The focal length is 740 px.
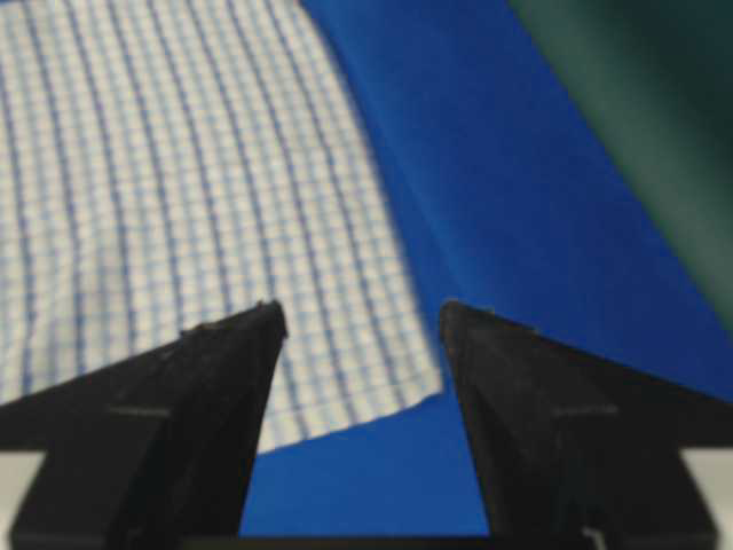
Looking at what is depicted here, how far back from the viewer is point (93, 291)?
0.41m

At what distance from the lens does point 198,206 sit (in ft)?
1.48

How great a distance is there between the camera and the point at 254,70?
0.52 meters

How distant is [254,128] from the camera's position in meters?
0.49

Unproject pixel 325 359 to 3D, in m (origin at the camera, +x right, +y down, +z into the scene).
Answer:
(-0.020, 0.040, 0.410)

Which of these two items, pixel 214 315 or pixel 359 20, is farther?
pixel 359 20

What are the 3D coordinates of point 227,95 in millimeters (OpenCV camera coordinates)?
(-91, -128, 502)

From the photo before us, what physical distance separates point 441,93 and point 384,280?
0.17m

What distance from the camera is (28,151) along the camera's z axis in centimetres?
45.5

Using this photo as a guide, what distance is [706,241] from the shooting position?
461 millimetres

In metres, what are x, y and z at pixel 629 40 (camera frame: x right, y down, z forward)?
(0.192, -0.176, 0.534)

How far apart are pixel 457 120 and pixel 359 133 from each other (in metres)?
0.07

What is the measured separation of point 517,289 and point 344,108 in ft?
0.57

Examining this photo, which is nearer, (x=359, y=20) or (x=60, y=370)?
(x=60, y=370)

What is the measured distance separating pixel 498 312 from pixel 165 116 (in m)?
0.25

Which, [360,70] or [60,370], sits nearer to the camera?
[60,370]

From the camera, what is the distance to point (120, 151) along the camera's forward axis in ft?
1.52

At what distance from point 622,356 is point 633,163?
0.14m

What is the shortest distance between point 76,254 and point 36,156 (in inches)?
3.11

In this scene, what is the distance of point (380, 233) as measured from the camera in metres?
0.46

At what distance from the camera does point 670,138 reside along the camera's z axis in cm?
49.0
